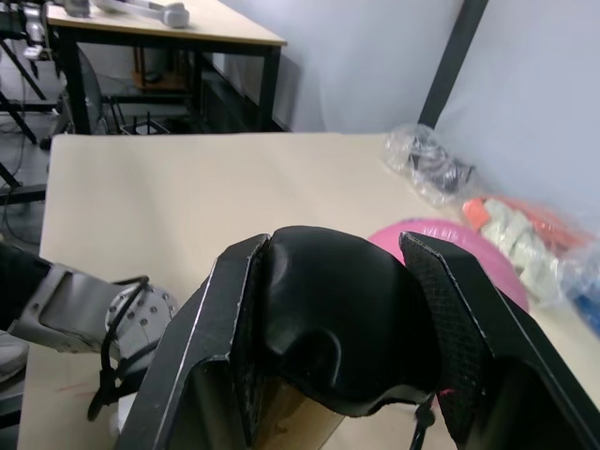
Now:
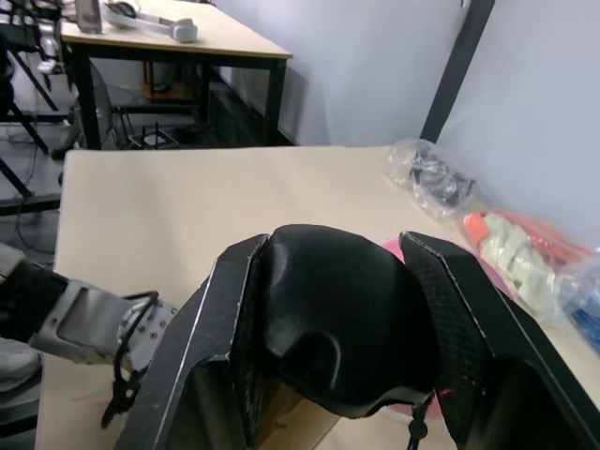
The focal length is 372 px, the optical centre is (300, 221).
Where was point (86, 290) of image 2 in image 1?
[71, 274]
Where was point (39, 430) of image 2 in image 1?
[23, 424]
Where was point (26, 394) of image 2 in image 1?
[16, 387]
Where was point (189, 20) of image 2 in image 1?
[181, 4]
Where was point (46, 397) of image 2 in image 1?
[29, 389]
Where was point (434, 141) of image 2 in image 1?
[432, 126]
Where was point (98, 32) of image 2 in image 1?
[86, 16]
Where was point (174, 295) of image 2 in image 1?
[166, 282]
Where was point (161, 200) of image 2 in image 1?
[152, 185]
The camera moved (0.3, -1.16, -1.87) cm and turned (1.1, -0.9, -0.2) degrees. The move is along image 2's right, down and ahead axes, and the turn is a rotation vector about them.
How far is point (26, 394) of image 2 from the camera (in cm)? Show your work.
In image 1: (16, 387)
Lens distortion: small
Corrected for the turn = (16, 387) rotated by (-1.1, 0.9, 0.2) degrees = (22, 393)
Disparity in x = 22 - 26 = -4 px, too small to triangulate
Depth ~ 97.8 cm
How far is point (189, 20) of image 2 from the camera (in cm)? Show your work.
In image 1: (181, 4)
Lens distortion: small
Corrected for the turn = (181, 4) rotated by (-1.1, 0.9, 0.2) degrees = (189, 14)
Disparity in y = 14 - 20 = -6 px, too small to triangulate
Depth ~ 133.8 cm
